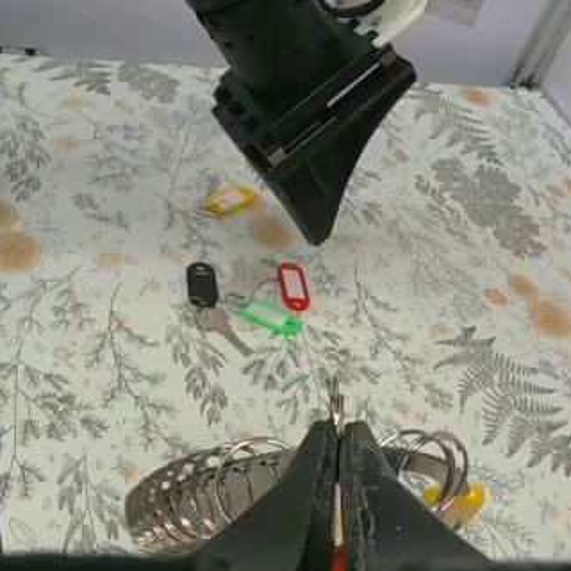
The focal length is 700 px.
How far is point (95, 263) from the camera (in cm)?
51.4
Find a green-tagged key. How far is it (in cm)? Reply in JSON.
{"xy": [257, 311], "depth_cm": 53.3}
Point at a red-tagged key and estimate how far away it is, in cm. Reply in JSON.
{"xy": [293, 284], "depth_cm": 56.0}
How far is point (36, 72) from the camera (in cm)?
63.0
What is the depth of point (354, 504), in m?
0.097
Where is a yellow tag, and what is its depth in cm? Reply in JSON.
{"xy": [229, 197], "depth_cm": 60.0}
